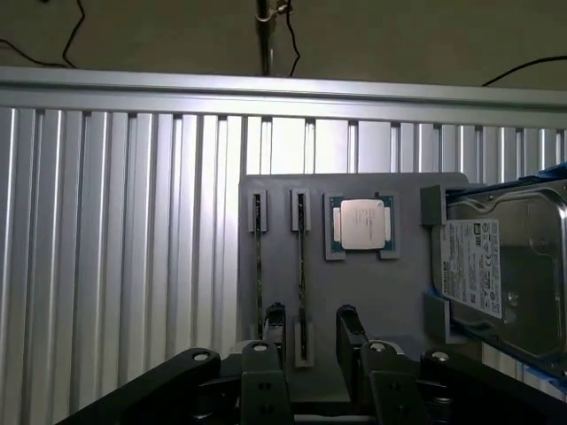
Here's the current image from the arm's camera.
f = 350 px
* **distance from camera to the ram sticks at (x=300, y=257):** 30 centimeters.
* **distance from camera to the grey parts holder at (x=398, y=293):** 31 centimeters.
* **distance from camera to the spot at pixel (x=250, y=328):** 29 centimeters.
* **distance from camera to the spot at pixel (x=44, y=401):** 29 centimeters.
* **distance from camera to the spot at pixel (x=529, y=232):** 19 centimeters.
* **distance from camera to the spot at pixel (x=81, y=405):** 30 centimeters.
